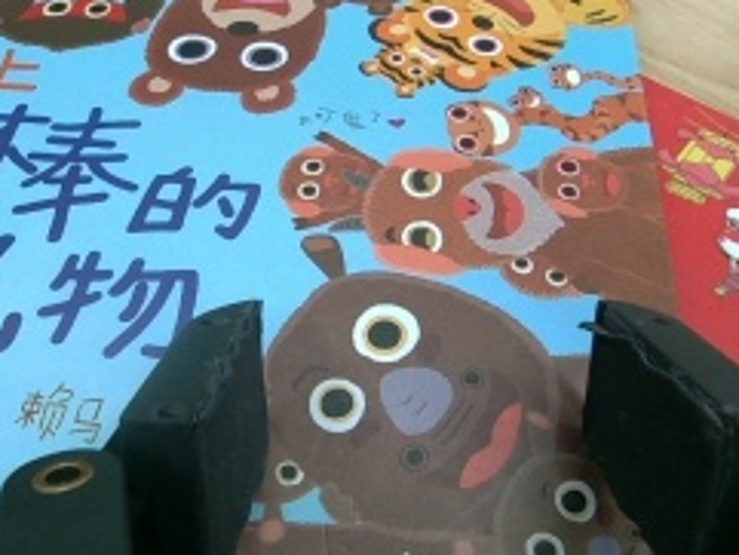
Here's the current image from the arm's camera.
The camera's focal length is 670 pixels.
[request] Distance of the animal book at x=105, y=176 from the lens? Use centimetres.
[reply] 14.1 centimetres
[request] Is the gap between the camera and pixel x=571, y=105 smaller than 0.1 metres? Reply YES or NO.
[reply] NO
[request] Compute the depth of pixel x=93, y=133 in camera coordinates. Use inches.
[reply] 5.9 inches
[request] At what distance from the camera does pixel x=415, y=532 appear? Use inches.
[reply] 3.9 inches
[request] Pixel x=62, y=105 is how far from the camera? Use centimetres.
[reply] 15.4 centimetres
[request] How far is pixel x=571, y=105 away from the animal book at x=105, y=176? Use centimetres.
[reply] 10.4 centimetres
